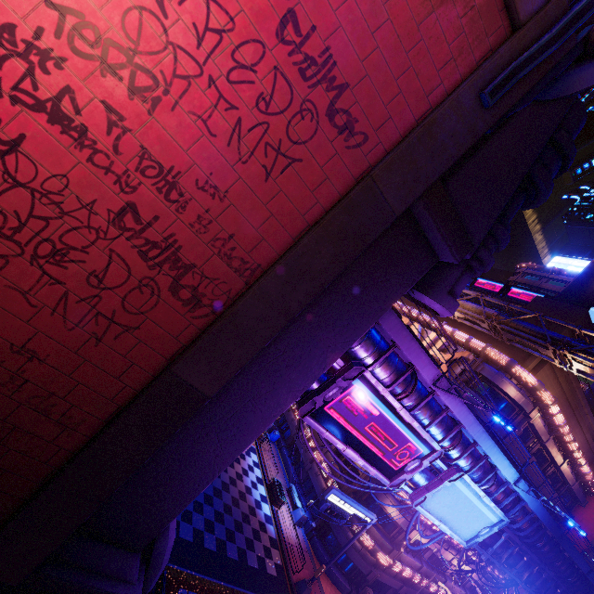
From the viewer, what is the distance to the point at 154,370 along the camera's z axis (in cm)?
679

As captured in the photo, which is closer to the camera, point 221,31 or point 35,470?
point 221,31

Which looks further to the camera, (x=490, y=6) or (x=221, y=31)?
(x=490, y=6)

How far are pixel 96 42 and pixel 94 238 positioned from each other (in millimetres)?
3223

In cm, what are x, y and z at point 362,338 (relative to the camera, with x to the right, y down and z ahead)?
(247, 156, 1120)

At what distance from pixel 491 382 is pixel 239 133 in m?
28.3

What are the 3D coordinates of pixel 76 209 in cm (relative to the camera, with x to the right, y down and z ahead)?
(-406, -161, 547)

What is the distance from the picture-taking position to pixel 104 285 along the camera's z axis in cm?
597

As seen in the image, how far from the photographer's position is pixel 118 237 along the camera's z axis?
580 cm

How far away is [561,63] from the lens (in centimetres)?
749

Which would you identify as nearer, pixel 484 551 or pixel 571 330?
pixel 484 551

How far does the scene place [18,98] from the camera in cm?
481

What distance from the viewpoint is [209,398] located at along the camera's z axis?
23.2 ft

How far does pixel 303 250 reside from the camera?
6.71 m

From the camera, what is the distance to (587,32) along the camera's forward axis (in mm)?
7398

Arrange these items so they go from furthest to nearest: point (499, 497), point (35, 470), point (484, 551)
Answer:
point (484, 551)
point (499, 497)
point (35, 470)

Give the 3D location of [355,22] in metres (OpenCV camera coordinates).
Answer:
(1.17, -5.52, 5.98)

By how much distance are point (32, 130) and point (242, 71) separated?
12.4ft

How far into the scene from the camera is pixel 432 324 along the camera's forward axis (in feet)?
105

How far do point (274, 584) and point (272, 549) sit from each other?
2.35m

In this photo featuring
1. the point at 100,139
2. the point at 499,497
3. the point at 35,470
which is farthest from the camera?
the point at 499,497

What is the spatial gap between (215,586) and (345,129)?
22005 mm

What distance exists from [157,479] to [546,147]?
16322 millimetres
